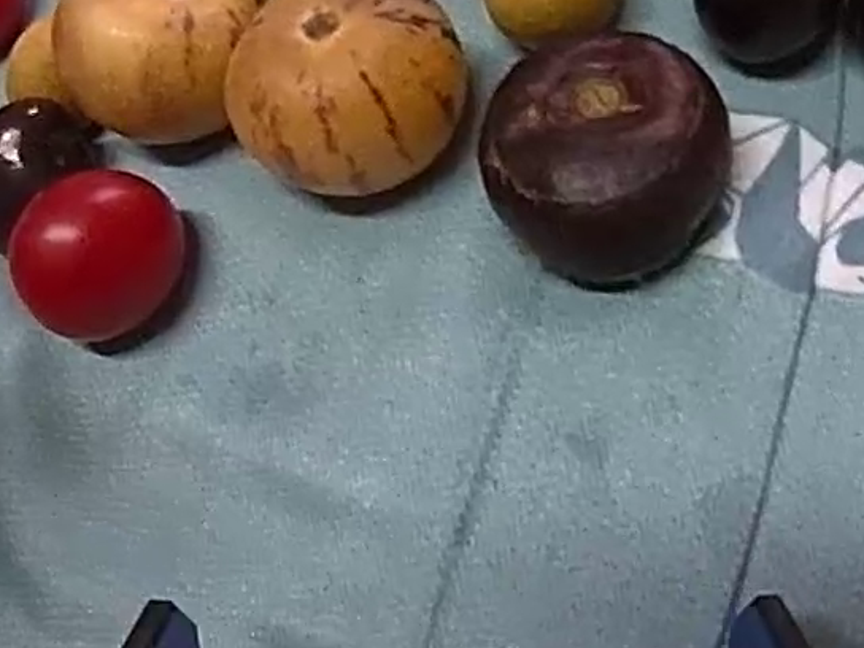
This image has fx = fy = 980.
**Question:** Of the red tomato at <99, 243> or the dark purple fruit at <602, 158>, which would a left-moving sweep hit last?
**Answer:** the red tomato

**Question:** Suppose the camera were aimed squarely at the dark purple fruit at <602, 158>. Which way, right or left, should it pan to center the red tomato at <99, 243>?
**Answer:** left

